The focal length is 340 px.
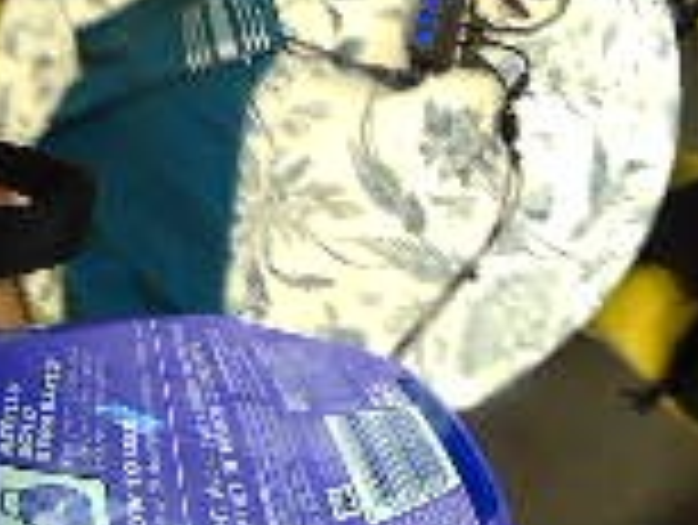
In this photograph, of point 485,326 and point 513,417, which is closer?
point 485,326

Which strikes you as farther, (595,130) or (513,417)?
(513,417)

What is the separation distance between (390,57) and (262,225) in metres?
0.184

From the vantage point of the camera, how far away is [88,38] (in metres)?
0.252

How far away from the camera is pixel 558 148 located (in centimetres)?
26.1

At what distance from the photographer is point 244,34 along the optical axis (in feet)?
0.729

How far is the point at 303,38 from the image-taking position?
0.263 meters

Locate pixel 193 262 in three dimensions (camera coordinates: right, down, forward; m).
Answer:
(-0.128, 0.002, 0.273)

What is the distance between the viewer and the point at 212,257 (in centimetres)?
27.3

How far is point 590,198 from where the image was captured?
0.266m

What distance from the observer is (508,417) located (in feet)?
3.664

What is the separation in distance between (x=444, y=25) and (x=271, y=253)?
9.63 inches

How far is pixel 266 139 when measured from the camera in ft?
0.905

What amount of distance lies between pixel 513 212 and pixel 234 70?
0.260m

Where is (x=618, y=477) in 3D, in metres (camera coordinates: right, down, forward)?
(0.953, 0.822, 0.923)

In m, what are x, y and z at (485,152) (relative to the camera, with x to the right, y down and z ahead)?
(0.116, -0.090, 0.267)

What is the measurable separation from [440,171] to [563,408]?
1183mm

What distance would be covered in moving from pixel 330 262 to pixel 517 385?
1.115 metres

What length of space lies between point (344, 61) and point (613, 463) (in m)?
1.488

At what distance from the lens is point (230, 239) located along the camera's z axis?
278 mm
